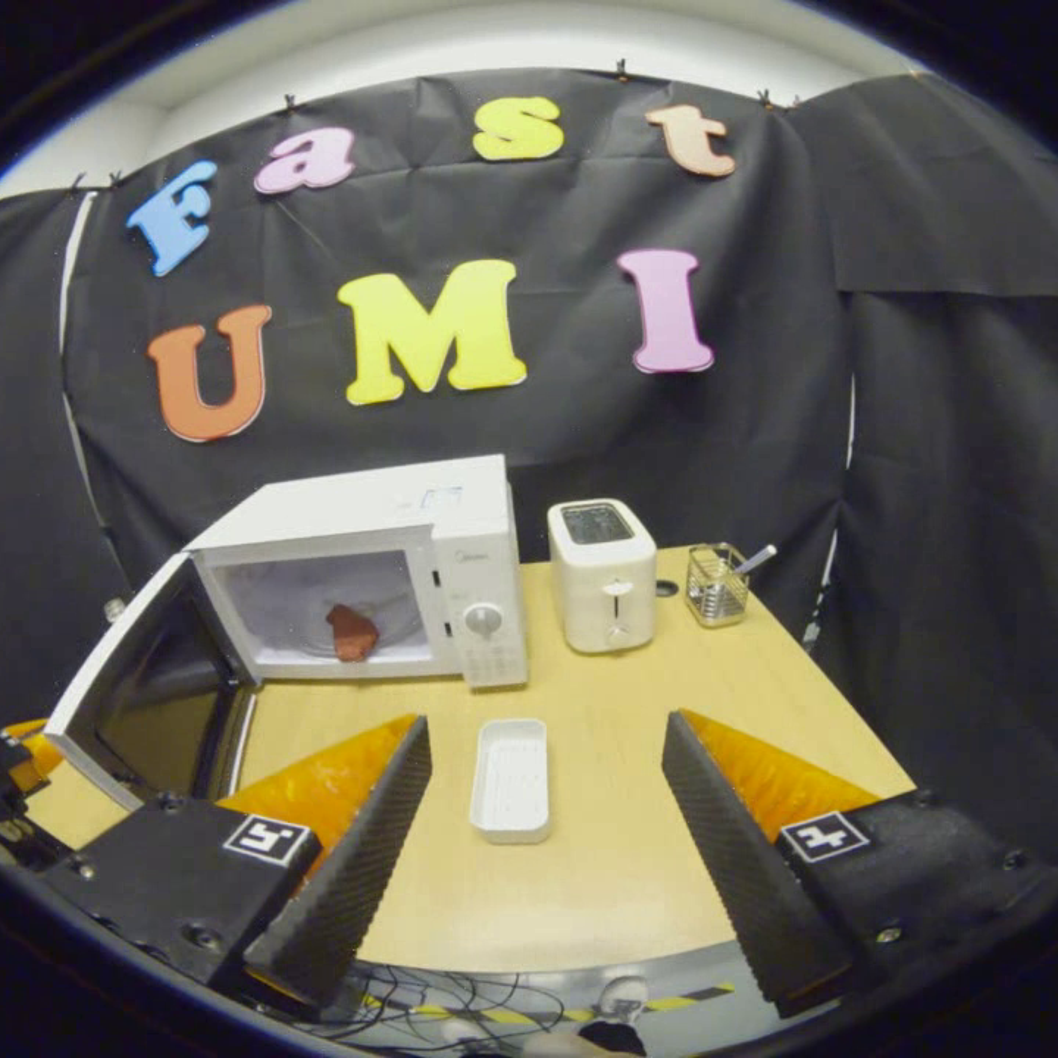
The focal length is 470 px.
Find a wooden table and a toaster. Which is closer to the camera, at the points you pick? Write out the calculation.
Wooden table: at (612, 853), depth ≈ 33.2 cm
Toaster: at (604, 573), depth ≈ 57.2 cm
Comparison: 33.2 < 57.2
Closer: wooden table
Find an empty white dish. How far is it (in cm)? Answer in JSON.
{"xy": [512, 779], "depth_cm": 42.1}
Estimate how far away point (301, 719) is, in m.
0.52
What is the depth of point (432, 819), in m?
0.38
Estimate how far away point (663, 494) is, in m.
0.97
